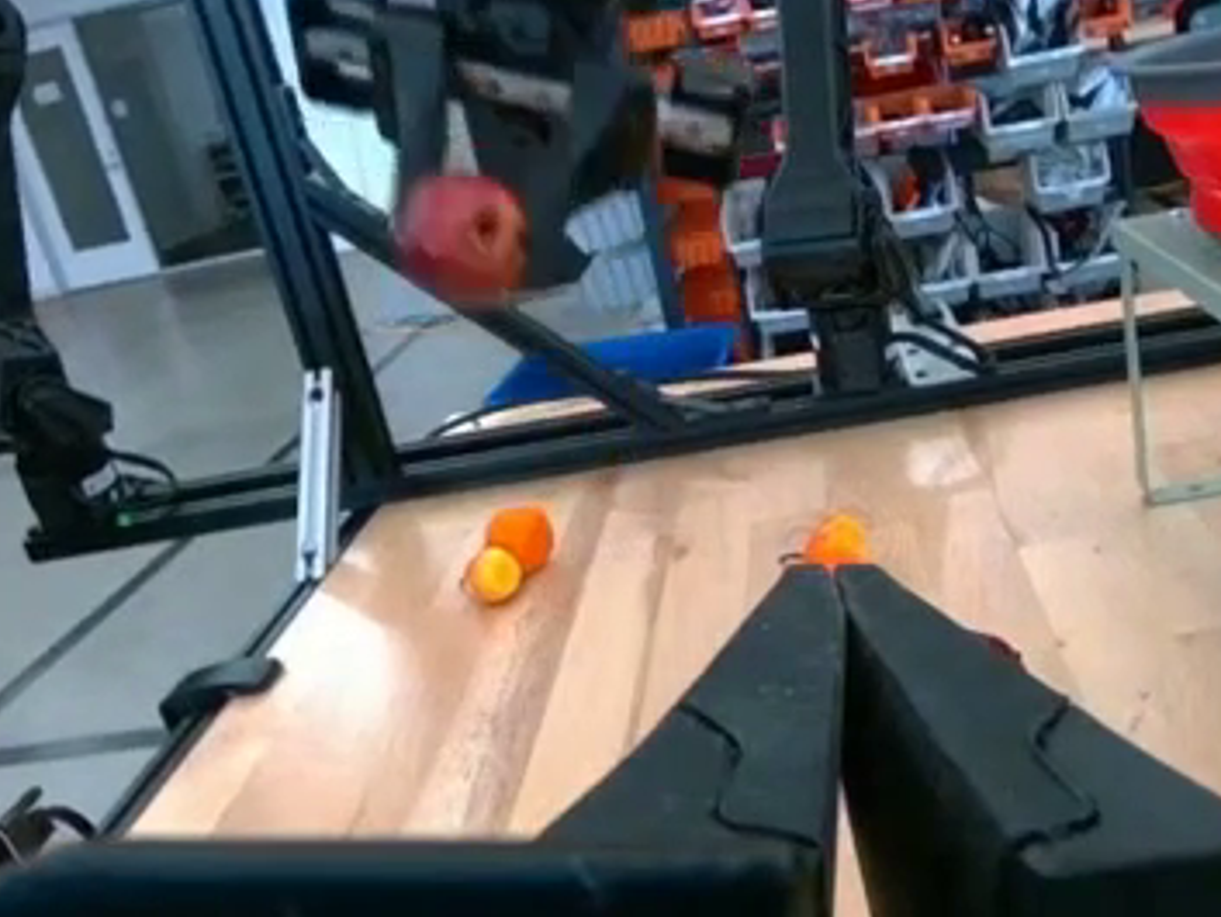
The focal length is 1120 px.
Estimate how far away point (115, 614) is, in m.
2.945
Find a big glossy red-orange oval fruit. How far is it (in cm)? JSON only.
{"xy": [461, 226], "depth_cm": 40.0}
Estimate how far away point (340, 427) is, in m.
0.810
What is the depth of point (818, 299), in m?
0.786
